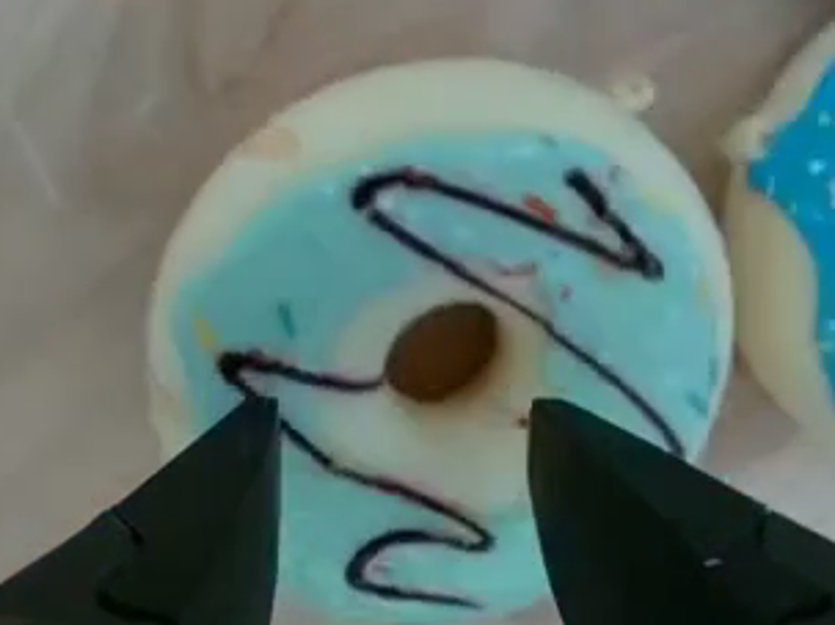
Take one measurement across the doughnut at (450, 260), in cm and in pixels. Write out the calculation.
Real size ≈ 8.1 cm
Edge pixels: (150, 344), (728, 344)
Size in pixels = 728 − 150 = 578 px
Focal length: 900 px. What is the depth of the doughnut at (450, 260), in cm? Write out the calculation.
Distance from the camera = focal length × real size ÷ size in pixels = 900 × 8.1 ÷ 578 = 12.6 cm
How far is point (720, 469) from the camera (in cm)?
16.8
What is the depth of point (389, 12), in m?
0.133
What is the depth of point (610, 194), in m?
0.116
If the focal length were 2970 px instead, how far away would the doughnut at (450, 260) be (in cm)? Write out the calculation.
Distance from the camera = focal length × real size ÷ size in pixels = 2970 × 8.1 ÷ 578 = 41.6 cm
